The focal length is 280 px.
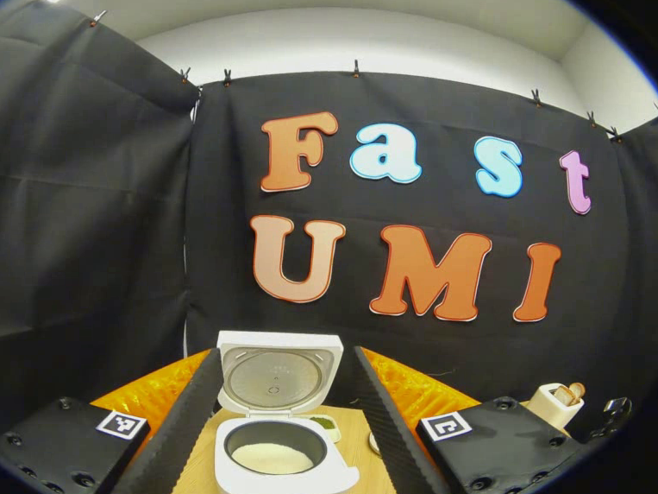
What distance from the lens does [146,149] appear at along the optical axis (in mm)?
705

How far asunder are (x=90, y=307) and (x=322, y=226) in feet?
2.419

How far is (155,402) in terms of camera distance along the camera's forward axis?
8.3 centimetres

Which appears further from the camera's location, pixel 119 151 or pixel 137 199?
pixel 137 199

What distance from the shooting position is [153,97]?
69.5 centimetres

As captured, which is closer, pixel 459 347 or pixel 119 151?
pixel 119 151

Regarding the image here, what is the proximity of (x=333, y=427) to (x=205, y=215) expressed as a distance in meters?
0.891

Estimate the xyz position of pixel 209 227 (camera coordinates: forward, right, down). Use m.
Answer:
(0.937, -0.436, -0.080)

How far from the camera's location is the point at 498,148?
73.1 cm

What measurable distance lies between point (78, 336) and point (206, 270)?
21.48 inches

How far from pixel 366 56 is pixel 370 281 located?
1.019 metres

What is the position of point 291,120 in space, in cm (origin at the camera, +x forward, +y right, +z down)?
(87.9, -11.8, -51.0)

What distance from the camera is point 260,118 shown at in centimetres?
90.7

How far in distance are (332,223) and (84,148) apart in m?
0.777

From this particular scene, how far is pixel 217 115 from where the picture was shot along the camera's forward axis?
943mm

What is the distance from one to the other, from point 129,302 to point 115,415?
0.812m

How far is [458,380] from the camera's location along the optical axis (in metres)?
0.756

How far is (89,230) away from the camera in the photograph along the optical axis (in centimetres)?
50.8

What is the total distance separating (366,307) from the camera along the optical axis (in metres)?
0.815

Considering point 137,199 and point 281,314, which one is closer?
point 137,199

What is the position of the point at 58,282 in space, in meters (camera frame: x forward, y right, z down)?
(0.411, -0.637, 0.106)
